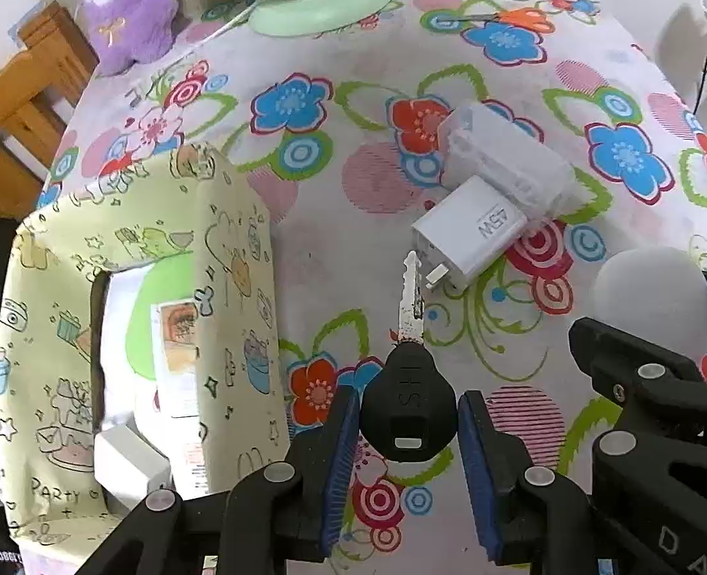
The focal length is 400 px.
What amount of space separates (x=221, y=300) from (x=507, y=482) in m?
0.126

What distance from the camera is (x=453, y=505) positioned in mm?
188

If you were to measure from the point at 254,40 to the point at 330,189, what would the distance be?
25.3 cm

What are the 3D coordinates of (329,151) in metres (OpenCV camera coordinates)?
(-0.020, -0.103, 0.290)

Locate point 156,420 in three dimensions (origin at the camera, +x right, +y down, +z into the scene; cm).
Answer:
(-12.3, 7.9, 21.3)

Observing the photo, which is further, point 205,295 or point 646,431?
point 205,295

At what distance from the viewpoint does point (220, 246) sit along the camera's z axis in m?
0.165

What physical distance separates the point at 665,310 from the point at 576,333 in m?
0.033

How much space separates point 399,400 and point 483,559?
5.54 inches

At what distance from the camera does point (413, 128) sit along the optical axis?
28.8cm

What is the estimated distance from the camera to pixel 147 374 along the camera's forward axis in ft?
0.700

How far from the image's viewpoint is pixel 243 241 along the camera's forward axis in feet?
0.638

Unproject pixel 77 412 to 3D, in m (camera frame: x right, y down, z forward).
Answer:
(-0.184, 0.079, 0.205)

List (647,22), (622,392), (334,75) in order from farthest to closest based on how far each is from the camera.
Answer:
(647,22), (334,75), (622,392)

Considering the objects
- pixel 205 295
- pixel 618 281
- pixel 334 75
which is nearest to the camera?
pixel 618 281

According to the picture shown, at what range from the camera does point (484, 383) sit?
210 millimetres

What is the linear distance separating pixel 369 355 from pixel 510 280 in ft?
0.321

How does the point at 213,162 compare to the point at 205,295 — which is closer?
the point at 205,295

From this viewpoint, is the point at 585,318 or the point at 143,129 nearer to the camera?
the point at 585,318

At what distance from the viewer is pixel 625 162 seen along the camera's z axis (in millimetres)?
249

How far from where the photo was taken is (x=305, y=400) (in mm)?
224

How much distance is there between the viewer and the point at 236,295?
173 mm

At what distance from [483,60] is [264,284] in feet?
0.922
